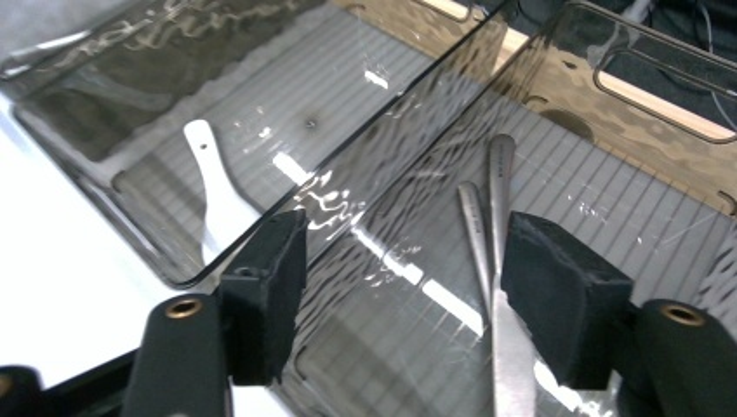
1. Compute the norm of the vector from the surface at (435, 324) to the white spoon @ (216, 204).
Approximately 15.2 centimetres.
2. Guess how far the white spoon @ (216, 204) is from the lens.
Approximately 23.8 centimetres.
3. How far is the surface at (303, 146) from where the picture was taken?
Approximately 26.9 centimetres.
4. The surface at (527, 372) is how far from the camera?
Approximately 19.3 centimetres.
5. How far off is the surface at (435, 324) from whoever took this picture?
Approximately 20.8 centimetres.
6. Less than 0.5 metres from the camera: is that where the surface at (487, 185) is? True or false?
True.
